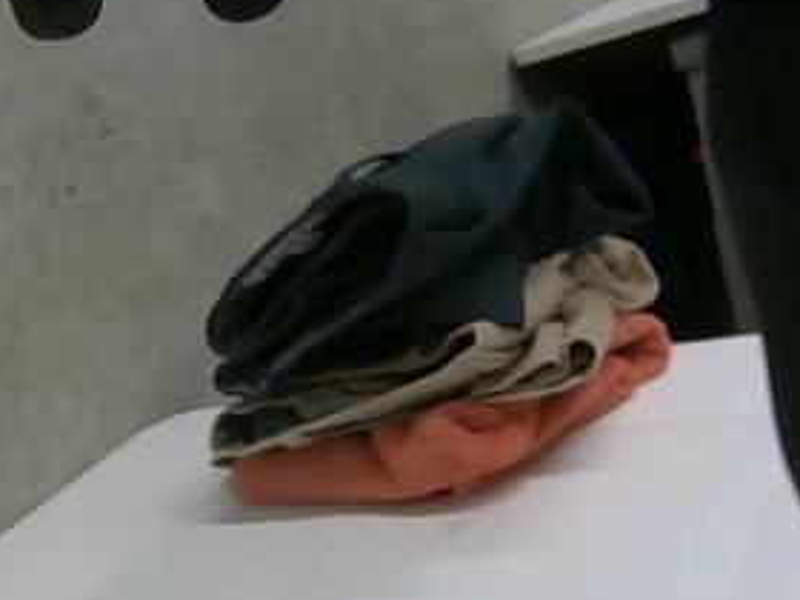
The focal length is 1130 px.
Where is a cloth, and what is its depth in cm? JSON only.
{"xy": [467, 444], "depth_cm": 57.7}
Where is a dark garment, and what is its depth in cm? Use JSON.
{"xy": [415, 250], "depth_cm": 54.2}
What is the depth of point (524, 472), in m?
0.621
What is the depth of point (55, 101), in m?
0.925
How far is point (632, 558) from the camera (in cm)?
50.3
